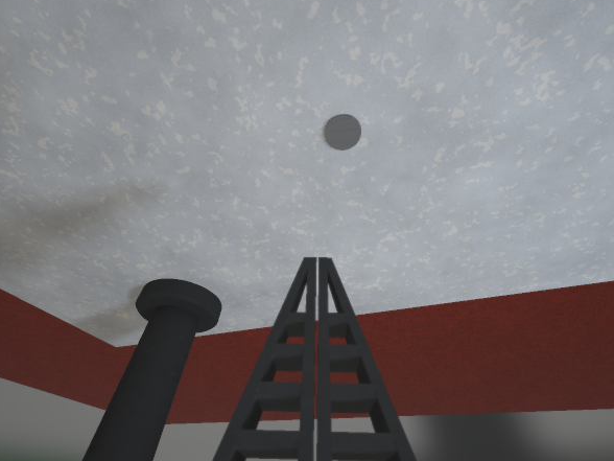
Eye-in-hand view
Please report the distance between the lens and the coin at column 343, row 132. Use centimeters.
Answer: Roughly 18 centimeters from the viewpoint.
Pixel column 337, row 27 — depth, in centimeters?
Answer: It's about 14 centimeters away.
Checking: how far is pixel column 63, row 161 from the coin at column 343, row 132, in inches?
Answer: It's about 8 inches.
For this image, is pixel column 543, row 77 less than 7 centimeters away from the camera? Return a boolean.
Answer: false
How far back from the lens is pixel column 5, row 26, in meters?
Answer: 0.15 meters.
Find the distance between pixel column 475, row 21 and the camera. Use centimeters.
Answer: It's roughly 14 centimeters from the lens.
